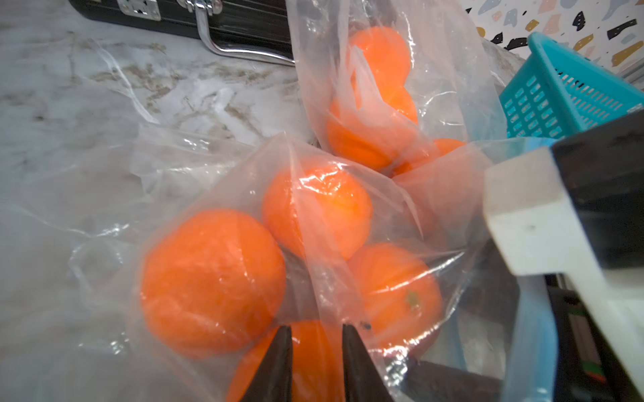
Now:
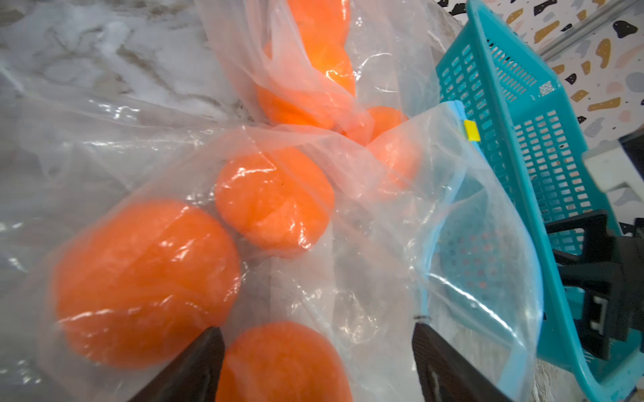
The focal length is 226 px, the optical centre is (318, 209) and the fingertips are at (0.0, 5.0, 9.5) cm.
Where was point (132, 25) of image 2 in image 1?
[235, 89]
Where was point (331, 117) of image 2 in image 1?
[397, 149]
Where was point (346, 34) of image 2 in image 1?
[413, 79]
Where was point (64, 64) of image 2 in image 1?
[191, 120]
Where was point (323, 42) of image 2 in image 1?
[392, 87]
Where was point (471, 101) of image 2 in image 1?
[542, 129]
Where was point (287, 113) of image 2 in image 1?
[358, 147]
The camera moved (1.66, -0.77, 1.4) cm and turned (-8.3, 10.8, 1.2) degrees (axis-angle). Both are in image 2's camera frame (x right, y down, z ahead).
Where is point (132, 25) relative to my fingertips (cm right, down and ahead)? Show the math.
Match in image 1: (235, 89)
Lens distortion: small
Without the rotation = (235, 89) rotated by (8.3, -10.8, -1.2) degrees = (167, 30)
Disparity in x = 167 − 132 = 35 px
Pixels from centre = 167 − 318 = -151 px
Depth = (focal length × move right − pixels from centre × move ahead) ÷ disparity = (226 × 1.66 − (-151) × 1.4) ÷ 35 = (375.16 − (-211.4)) ÷ 35 = 586.56 ÷ 35 = 16.8 cm
Right of the camera ≈ -13.8 cm
Down from the camera ≈ -12.9 cm
Offset = (right, down, depth) − fingertips = (-13.8, -12.9, 16.8) − (0.0, 5.0, 9.5) = (-13.8, -17.9, 7.3) cm
Between the fingers? no
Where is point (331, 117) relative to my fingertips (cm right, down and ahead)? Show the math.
Match in image 1: (397, 149)
Lens distortion: small
Without the rotation = (397, 149) rotated by (8.3, -10.8, -1.2) degrees = (353, 115)
Disparity in x = 353 − 331 = 22 px
Pixels from centre = 353 − 318 = 35 px
Depth = (focal length × move right − pixels from centre × move ahead) ÷ disparity = (226 × 1.66 − 35 × 1.4) ÷ 22 = (375.16 − 49) ÷ 22 = 326.16 ÷ 22 = 14.8 cm
Right of the camera ≈ 0.9 cm
Down from the camera ≈ -5.7 cm
Offset = (right, down, depth) − fingertips = (0.9, -5.7, 14.8) − (0.0, 5.0, 9.5) = (0.9, -10.7, 5.3) cm
Between the fingers? no
